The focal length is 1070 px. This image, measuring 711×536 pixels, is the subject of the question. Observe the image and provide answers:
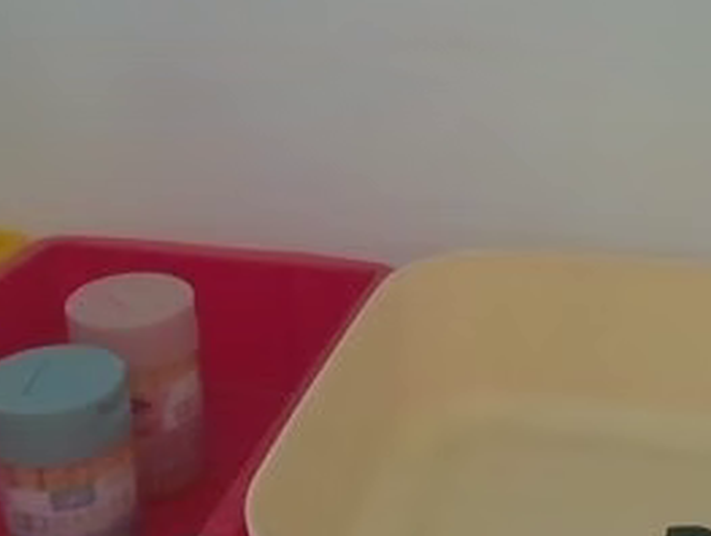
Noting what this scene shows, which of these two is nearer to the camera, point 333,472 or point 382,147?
point 333,472

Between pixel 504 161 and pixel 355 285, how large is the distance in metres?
0.10

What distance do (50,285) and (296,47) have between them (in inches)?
6.41

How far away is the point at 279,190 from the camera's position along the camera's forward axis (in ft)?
1.81

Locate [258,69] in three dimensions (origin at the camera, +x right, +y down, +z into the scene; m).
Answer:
(-0.047, -0.097, 0.529)

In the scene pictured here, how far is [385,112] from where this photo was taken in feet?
1.70

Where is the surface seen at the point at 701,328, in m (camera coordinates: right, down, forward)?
(0.151, 0.027, 0.458)

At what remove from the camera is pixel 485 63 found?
0.49 metres

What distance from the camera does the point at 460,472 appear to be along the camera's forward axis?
444 millimetres

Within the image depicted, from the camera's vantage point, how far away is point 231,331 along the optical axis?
502 mm

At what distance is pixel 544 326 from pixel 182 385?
165 mm

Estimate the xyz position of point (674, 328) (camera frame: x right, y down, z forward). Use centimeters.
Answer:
(14.0, 2.7, 46.1)

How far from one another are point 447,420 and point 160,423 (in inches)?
5.17

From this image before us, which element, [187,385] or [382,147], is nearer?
[187,385]

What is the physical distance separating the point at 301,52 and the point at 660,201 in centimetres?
18.4

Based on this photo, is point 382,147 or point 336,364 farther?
point 382,147

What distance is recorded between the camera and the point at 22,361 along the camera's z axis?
365 mm

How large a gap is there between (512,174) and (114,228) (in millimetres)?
220

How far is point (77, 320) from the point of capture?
40.2cm

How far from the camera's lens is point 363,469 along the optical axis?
417 mm

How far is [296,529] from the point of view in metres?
0.34
